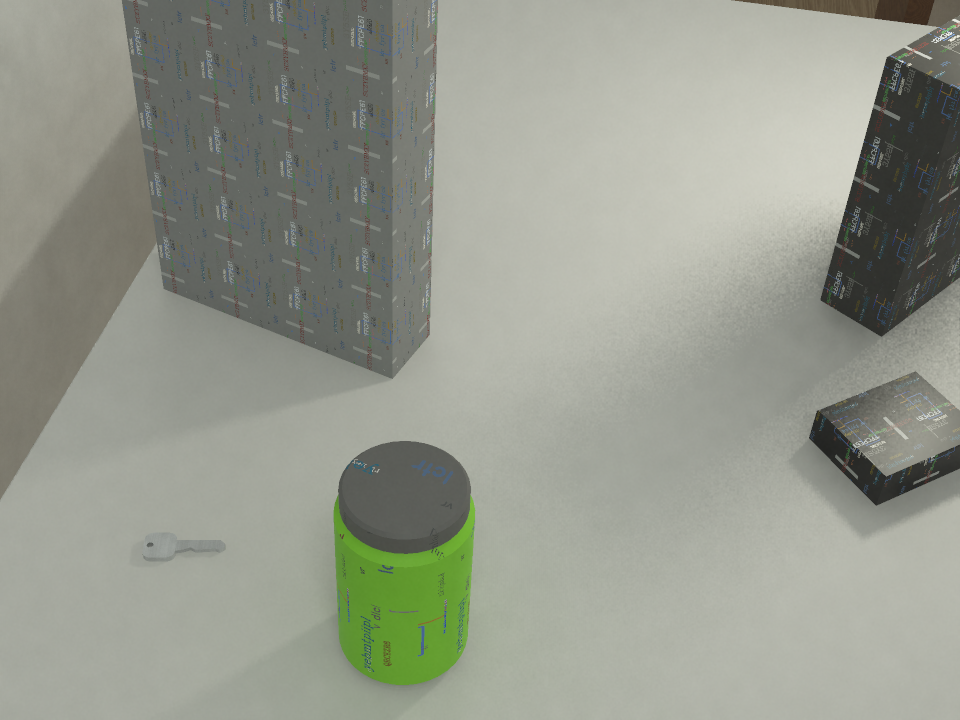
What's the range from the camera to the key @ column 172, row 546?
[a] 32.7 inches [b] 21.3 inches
[a] 32.7 inches
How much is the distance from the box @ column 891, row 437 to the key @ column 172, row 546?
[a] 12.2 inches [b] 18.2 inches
[b] 18.2 inches
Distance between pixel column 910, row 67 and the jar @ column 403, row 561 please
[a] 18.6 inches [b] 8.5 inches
[a] 18.6 inches
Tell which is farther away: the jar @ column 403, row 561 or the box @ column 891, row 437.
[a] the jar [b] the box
[b] the box
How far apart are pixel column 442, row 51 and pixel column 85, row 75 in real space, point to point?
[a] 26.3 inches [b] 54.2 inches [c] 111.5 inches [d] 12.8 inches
[d] 12.8 inches
